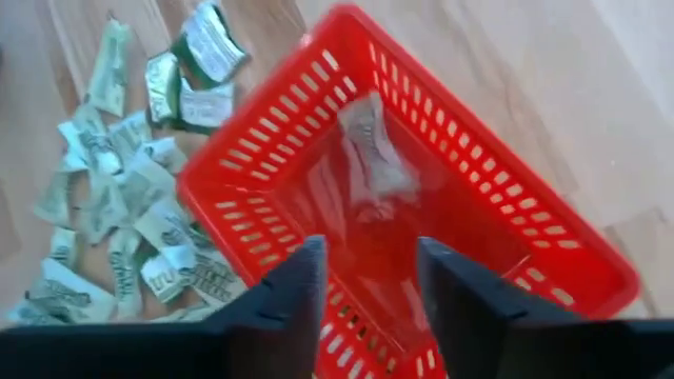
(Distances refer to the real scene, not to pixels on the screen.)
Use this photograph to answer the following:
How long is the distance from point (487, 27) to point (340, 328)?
0.565 ft

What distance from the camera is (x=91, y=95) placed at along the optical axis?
0.802 ft

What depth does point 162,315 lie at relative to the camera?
8.67 inches

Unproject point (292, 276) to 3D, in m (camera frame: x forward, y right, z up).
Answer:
(0.077, -0.011, -0.019)

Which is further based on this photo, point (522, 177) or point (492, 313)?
point (522, 177)

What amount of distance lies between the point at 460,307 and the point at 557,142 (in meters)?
0.133

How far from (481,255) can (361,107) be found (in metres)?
0.097

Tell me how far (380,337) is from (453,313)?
0.385 ft

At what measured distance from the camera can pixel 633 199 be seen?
0.158m

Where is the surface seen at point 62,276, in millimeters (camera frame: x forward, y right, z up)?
(229, -191, -58)

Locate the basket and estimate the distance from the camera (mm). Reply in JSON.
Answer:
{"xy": [220, 172], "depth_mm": 168}

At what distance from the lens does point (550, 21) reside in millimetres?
171

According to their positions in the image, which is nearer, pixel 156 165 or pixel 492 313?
pixel 492 313

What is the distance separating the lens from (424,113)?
15.2 cm

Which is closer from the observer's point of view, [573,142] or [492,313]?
[492,313]

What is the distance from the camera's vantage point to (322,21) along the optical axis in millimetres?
145

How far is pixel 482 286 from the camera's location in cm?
7.1

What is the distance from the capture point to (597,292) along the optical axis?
11.6 cm
